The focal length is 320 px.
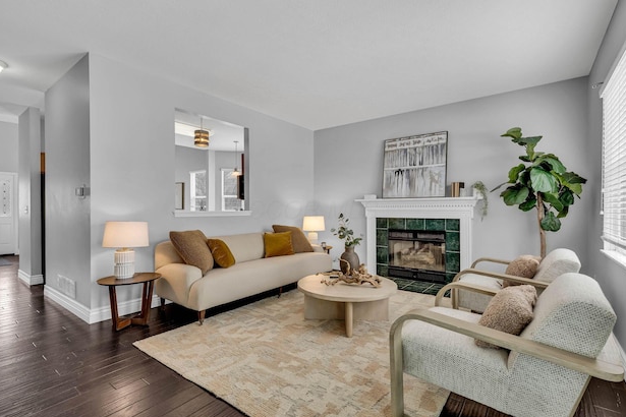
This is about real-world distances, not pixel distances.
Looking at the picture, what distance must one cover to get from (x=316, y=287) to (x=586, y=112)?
3812mm

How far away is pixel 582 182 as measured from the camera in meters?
3.50

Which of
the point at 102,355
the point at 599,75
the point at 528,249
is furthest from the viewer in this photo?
the point at 528,249

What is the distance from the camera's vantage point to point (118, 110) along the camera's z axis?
341cm

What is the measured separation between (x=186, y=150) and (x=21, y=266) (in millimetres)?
4442

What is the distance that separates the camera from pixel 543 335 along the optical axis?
4.40 feet

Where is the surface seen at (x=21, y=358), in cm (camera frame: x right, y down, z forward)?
(-227, 117, 246)

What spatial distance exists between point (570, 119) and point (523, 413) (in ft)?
12.7

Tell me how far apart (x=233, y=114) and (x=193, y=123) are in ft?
5.65

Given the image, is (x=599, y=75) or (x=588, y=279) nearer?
(x=588, y=279)

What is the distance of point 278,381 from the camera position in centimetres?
212

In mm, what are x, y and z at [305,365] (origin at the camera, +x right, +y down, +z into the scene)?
(-53, 1165, 2334)

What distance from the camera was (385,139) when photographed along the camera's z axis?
5426 mm

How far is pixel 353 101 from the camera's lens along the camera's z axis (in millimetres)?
4656

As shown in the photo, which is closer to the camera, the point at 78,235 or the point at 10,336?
the point at 10,336

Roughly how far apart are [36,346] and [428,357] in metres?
3.15

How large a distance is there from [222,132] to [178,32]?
388cm

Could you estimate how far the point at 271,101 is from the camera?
4654mm

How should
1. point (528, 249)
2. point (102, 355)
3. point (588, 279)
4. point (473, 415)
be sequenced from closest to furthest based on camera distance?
point (588, 279) < point (473, 415) < point (102, 355) < point (528, 249)

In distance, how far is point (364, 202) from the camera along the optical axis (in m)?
5.54

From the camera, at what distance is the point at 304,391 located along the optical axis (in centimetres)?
202

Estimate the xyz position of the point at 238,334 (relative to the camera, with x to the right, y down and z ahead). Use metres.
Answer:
(-0.69, 1.16, 2.91)

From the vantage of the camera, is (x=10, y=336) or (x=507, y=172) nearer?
(x=10, y=336)
